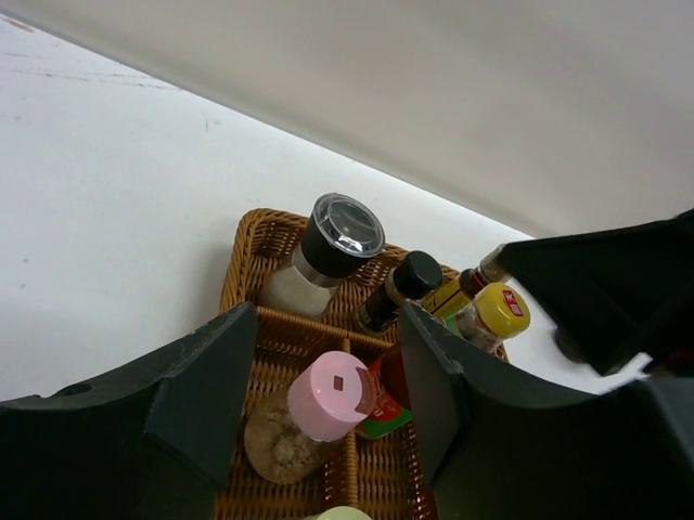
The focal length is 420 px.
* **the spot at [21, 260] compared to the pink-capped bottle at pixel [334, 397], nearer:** The pink-capped bottle at pixel [334, 397].
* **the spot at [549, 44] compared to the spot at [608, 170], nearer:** The spot at [549, 44].
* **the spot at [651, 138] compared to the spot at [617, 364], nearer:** The spot at [617, 364].
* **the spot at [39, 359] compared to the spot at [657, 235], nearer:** The spot at [657, 235].
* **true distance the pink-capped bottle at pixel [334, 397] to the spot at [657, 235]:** 17.8 centimetres.
